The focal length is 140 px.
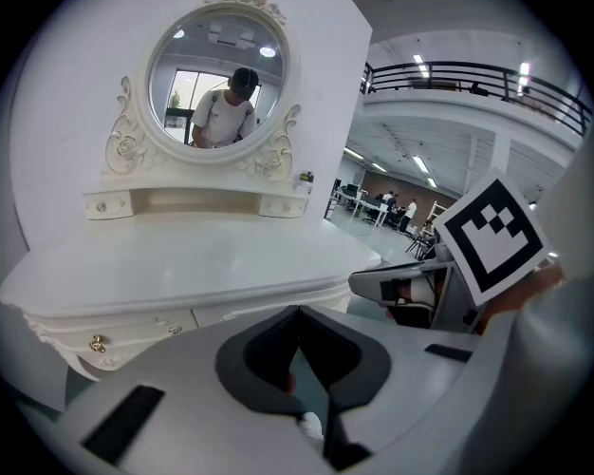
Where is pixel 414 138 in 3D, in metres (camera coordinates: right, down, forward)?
(2.916, -2.467, 2.559)

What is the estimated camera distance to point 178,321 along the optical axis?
0.18 metres

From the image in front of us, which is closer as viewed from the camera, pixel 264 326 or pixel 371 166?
pixel 264 326

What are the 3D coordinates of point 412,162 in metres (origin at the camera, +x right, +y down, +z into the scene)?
(3.939, -2.546, 3.816)

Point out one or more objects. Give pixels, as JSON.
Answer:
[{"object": "brass knob", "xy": [97, 344]}]

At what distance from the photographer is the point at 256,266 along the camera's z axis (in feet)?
0.82

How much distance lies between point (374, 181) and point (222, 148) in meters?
5.85

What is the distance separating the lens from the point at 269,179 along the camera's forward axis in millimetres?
528

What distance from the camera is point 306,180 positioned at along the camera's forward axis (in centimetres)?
58.8

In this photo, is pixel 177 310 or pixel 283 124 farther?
pixel 283 124

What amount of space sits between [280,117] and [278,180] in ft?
0.77

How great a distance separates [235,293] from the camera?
19.0 cm

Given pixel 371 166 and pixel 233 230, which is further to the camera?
pixel 371 166

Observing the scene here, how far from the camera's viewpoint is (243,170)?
0.47 metres

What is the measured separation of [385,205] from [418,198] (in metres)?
1.41

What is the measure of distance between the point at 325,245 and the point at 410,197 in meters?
5.87

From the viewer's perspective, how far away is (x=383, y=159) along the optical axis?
14.313 ft

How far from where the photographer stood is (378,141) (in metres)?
3.50
